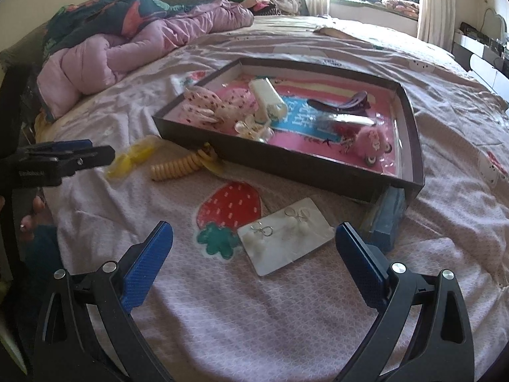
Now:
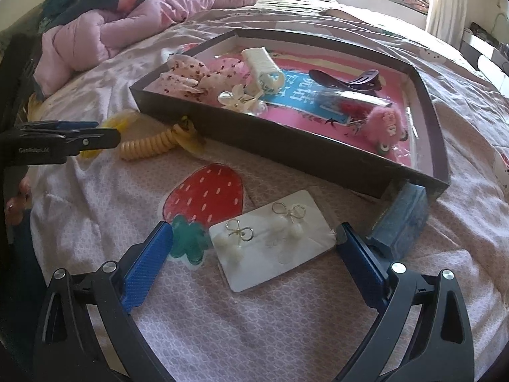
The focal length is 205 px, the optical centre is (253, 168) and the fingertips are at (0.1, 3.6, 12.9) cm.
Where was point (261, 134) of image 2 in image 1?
[271, 157]
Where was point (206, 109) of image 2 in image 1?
[224, 137]
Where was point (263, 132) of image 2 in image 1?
[273, 155]
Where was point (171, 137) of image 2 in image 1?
[197, 160]
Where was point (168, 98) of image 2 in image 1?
[191, 128]
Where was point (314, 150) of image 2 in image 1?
[314, 168]
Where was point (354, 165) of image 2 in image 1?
[346, 177]
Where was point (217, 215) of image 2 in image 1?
[242, 220]
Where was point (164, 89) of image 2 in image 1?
[186, 119]
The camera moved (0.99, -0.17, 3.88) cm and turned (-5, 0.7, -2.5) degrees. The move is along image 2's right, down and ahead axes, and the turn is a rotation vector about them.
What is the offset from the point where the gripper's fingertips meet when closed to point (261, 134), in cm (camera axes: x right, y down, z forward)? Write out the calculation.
Same point in image 1: (271, 157)
Lens distortion: small
With the camera's turn undone = (271, 157) rotated by (5, -0.7, 2.5) degrees = (269, 140)
Parallax in x = 269 − 261 = 8 px, too small to triangulate
Estimated depth ≈ 13.4 cm
Right of the camera = (x − centre x) × depth ÷ focal length = (261 − 253) × 13.4 ÷ 205 = 0.5 cm
Down from the camera = (y − centre y) × depth ÷ focal length = (134 − 168) × 13.4 ÷ 205 = -2.2 cm
Offset = (right, down, depth) − fingertips = (0.5, -2.2, 13.4) − (0.1, 3.6, 12.9) = (0.4, -5.8, 0.5) cm
If I closed now, would that point be between the fingertips? no
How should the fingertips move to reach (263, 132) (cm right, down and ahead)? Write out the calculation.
Same point in image 1: (273, 155)
Lens distortion: small
With the camera's turn undone = (273, 155) rotated by (5, -0.7, 2.5) degrees = (272, 138)
Parallax in x = 272 − 263 = 9 px, too small to triangulate
Estimated depth ≈ 13.1 cm
Right of the camera = (x − centre x) × depth ÷ focal length = (263 − 253) × 13.1 ÷ 205 = 0.6 cm
Down from the camera = (y − centre y) × depth ÷ focal length = (132 − 168) × 13.1 ÷ 205 = -2.3 cm
Offset = (right, down, depth) − fingertips = (0.6, -2.3, 13.1) − (0.1, 3.6, 12.9) = (0.5, -5.9, 0.2) cm
If I closed now, would that point be between the fingertips? no
